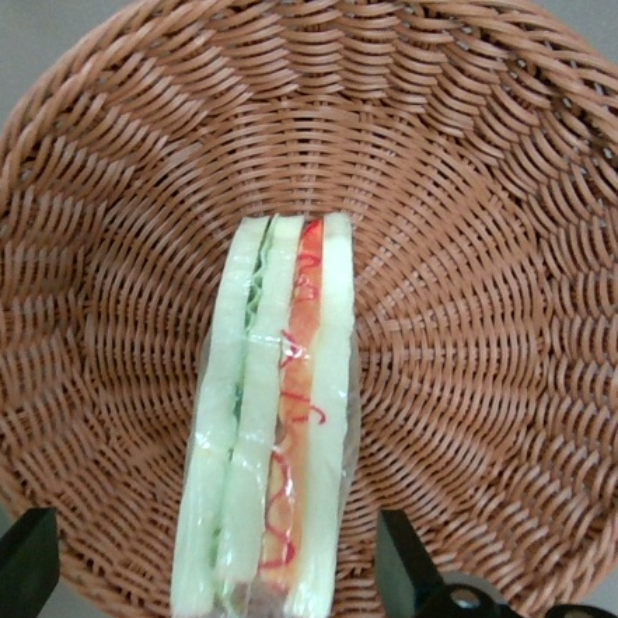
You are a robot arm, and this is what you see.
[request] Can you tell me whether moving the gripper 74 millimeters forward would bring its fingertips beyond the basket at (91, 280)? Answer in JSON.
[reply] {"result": false}
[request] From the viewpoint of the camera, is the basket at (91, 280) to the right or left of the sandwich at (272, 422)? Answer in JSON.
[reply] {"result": "left"}
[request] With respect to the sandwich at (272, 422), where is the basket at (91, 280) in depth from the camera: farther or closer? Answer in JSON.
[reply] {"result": "farther"}
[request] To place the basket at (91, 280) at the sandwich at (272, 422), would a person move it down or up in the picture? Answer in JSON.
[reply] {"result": "down"}
